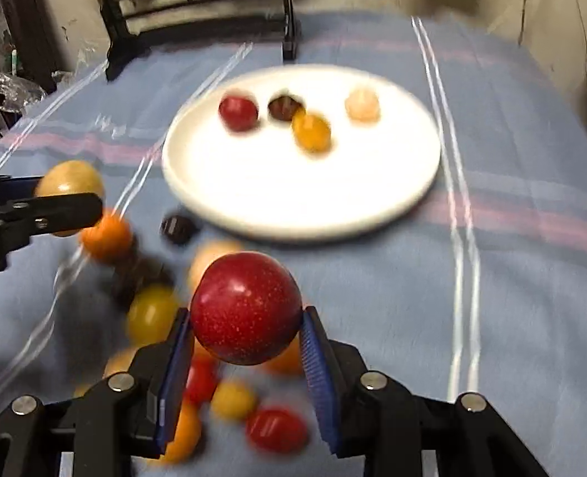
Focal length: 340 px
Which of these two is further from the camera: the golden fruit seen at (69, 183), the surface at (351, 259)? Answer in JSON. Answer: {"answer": "surface at (351, 259)"}
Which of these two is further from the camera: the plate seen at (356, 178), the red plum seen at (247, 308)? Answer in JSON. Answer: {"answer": "plate"}
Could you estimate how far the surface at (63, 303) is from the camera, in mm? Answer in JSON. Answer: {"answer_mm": 230}
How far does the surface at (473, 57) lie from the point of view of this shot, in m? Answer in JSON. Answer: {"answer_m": 0.43}
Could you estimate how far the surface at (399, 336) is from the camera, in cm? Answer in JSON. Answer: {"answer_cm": 21}
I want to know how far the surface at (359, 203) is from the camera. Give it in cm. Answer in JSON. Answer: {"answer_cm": 27}
